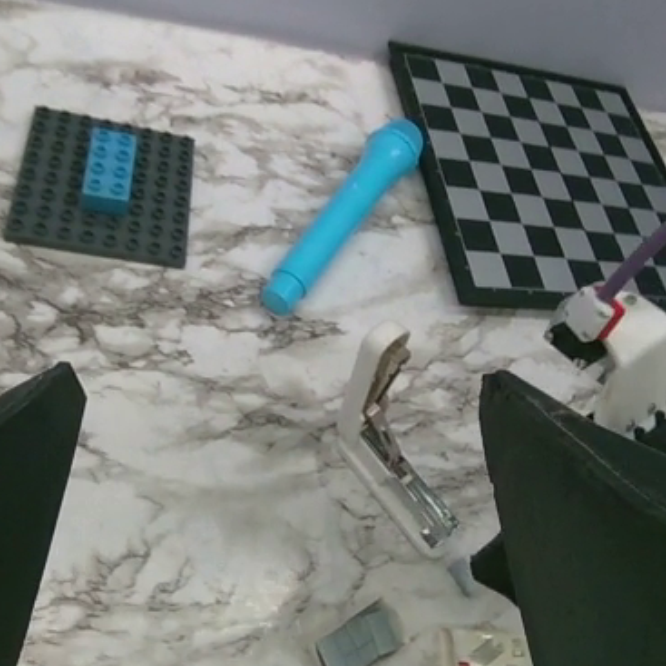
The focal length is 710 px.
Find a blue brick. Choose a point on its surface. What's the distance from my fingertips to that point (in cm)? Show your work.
Where the fingertips would meet: pixel (277, 385), depth ≈ 14.9 cm
Blue brick: pixel (107, 182), depth ≈ 51.4 cm
Forward = object depth - fingertip depth = 51.4 - 14.9 = 36.5 cm
Right of the fingertips ≈ -13.8 cm
Down from the fingertips ≈ -10.0 cm
Straight-line distance = √(forward² + right² + down²) = √(36.5² + (-13.8)² + (-10.0)²) = 40.3 cm
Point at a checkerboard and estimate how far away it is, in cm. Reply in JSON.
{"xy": [547, 178], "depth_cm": 70.2}
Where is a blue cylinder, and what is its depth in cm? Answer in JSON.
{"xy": [394, 149], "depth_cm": 61.7}
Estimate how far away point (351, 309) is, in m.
0.564
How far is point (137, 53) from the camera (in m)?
0.637
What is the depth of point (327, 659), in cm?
40.9
